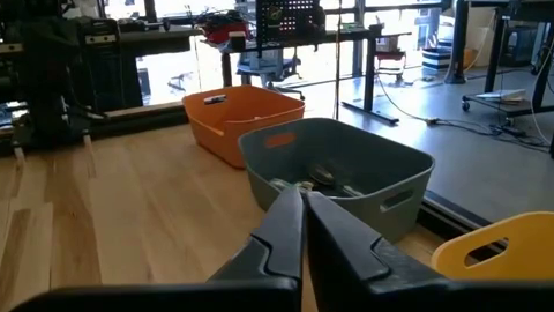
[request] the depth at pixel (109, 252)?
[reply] 39 centimetres.
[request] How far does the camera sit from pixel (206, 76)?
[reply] 336 centimetres.
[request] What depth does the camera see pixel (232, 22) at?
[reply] 263 centimetres.
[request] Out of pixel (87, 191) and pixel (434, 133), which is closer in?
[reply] Pixel (87, 191).
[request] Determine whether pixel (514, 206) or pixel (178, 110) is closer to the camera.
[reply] Pixel (178, 110).
